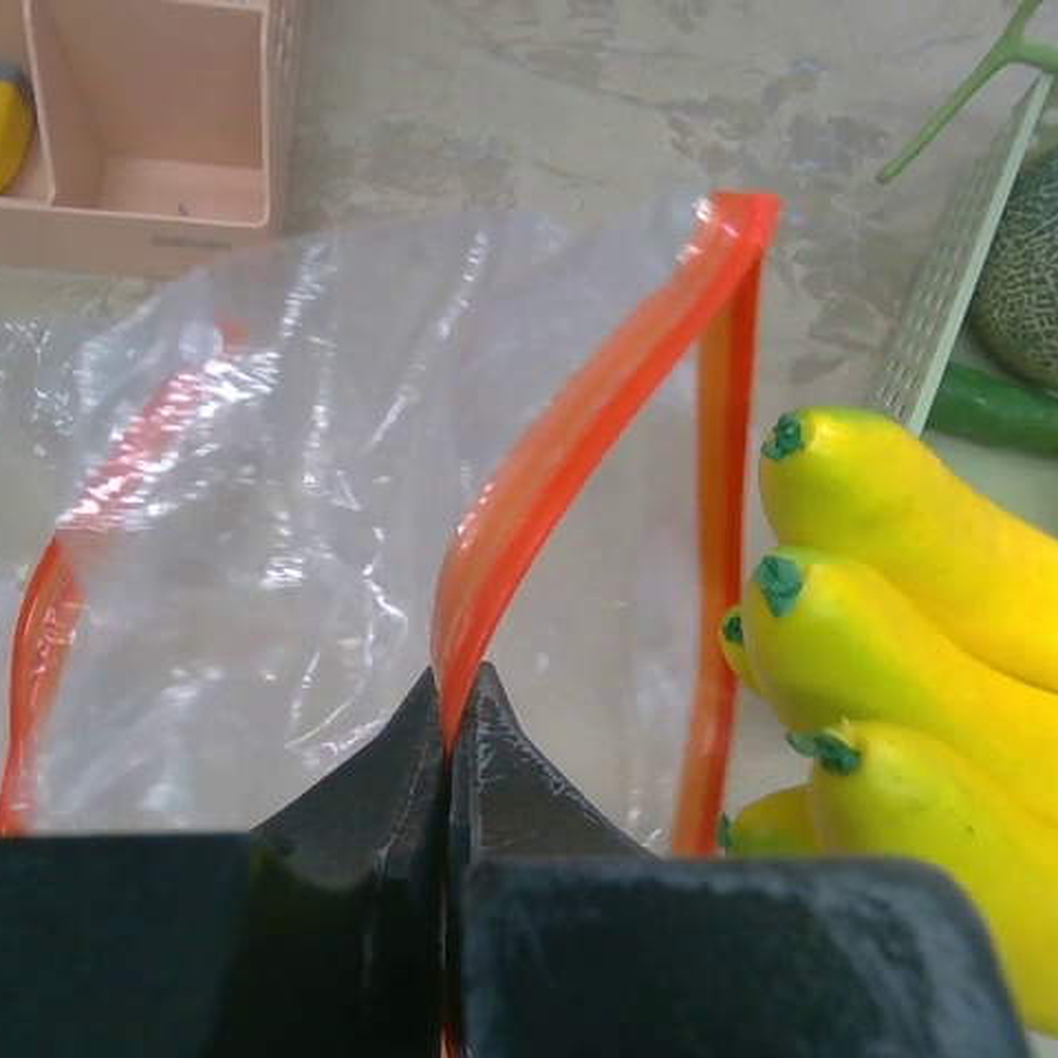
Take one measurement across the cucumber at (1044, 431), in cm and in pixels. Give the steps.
Actual size ≈ 2.7 cm
Edge pixels: (1040, 454), (1052, 396)
Size in the image = sqrt((1052 - 1040)^2 + (454 - 396)^2) = 59 px
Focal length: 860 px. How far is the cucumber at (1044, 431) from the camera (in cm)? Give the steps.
Depth = focal length * actual size / size in the image = 860 * 2.7 / 59 = 39.4 cm
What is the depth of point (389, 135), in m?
0.41
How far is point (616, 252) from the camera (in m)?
0.41
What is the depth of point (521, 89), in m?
0.43
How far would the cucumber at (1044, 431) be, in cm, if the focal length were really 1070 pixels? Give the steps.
Depth = focal length * actual size / size in the image = 1070 * 2.7 / 59 = 49.0 cm
